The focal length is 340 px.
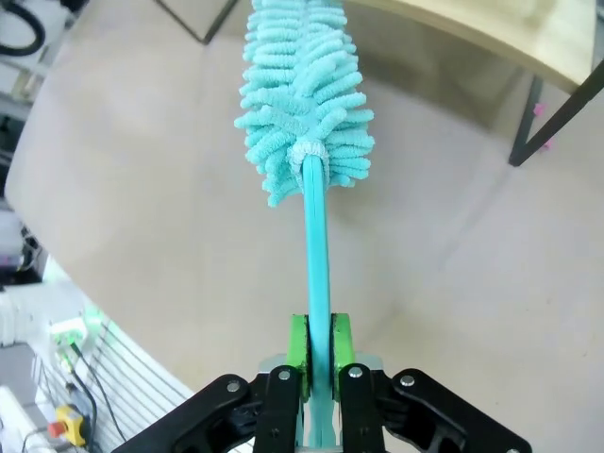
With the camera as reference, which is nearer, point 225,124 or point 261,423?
point 261,423

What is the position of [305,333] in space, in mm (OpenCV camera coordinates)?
(2, 40, 132)

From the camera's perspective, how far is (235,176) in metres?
0.371

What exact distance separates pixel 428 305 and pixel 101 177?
0.456 m

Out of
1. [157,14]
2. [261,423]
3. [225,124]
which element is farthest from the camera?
[157,14]

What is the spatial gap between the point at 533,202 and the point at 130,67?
0.557 metres

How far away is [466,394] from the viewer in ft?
0.962

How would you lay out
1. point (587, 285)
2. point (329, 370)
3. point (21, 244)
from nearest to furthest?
1. point (329, 370)
2. point (587, 285)
3. point (21, 244)

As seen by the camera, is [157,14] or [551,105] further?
[157,14]

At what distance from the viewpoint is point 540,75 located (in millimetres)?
152

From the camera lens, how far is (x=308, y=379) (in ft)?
0.399

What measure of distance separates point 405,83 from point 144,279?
0.385m

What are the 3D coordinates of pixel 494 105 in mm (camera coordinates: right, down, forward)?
(199, -132, 294)

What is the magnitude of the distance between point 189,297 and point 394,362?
0.792 feet

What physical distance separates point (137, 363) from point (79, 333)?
0.146 metres

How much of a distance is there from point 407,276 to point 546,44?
23.8 cm

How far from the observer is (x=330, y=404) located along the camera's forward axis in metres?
0.126

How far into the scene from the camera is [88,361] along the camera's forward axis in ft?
1.920

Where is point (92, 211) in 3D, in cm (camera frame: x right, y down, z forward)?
(-30.3, -3.2, 43.3)

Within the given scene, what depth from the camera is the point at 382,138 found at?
328 mm

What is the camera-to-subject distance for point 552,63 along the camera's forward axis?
14.0cm

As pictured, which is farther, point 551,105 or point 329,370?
point 551,105

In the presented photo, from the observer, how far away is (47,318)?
1.679 ft
